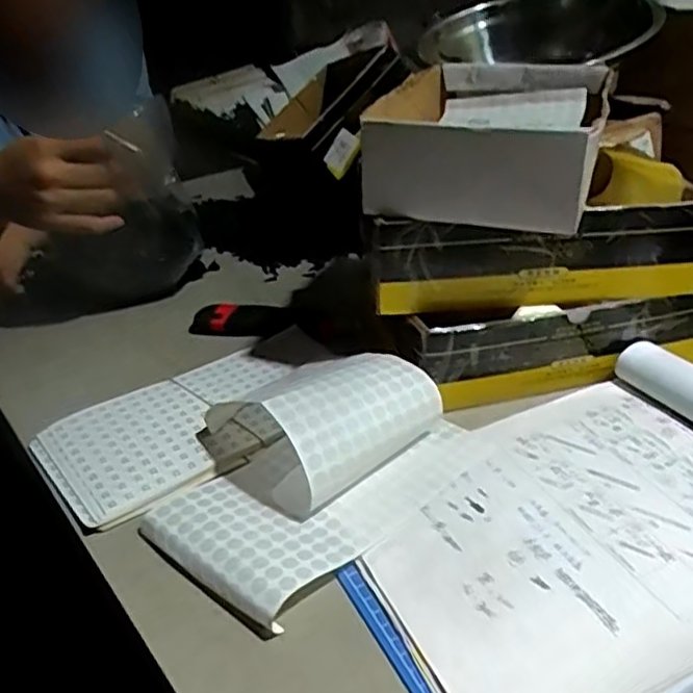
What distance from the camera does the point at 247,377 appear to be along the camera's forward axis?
0.575 m

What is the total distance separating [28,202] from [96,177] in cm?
5.9

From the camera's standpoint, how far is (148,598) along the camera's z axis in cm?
40.3

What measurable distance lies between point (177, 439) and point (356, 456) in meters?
0.146

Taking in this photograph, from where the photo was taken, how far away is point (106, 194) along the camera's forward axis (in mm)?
598

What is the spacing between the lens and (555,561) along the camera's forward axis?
40.1cm

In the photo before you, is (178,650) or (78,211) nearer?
(178,650)

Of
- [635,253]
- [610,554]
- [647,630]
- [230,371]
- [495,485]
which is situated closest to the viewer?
[647,630]

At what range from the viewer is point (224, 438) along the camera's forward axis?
0.508m

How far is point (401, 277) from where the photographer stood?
0.510 meters

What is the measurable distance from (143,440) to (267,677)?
209 mm

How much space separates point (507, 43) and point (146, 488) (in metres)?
0.616

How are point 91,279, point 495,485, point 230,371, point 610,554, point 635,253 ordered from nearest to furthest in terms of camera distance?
1. point 610,554
2. point 495,485
3. point 635,253
4. point 230,371
5. point 91,279

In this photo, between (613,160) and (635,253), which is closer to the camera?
(635,253)

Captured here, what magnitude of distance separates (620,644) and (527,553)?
0.072 m

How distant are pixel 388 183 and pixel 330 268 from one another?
30.5cm

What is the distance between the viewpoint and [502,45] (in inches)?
30.44

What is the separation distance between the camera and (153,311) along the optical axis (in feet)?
2.364

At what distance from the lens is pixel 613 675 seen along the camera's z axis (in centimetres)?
33.8

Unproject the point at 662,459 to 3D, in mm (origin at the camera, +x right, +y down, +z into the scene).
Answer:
(213, 76, 466)

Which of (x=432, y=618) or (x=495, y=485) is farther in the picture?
(x=495, y=485)

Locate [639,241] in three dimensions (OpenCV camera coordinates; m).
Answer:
(0.215, -0.077, 0.505)

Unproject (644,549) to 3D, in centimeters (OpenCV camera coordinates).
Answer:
(17.5, 11.9, 40.3)
